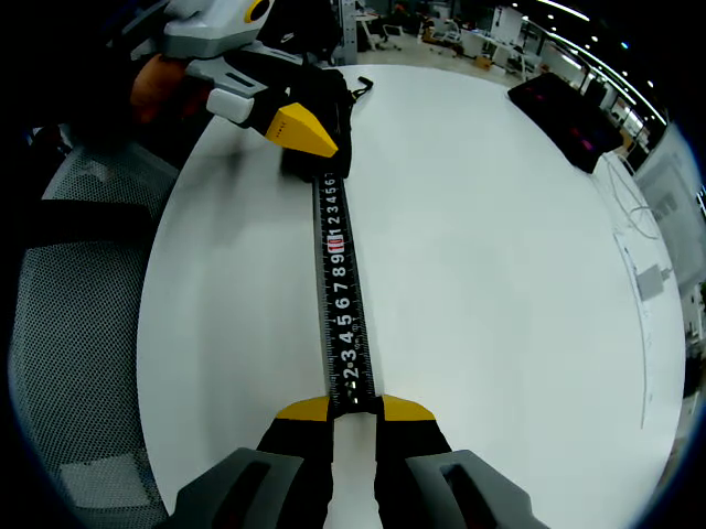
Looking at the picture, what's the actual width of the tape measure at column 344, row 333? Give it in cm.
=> Roughly 2.3 centimetres.
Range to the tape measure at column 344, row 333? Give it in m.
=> Roughly 0.119 metres.
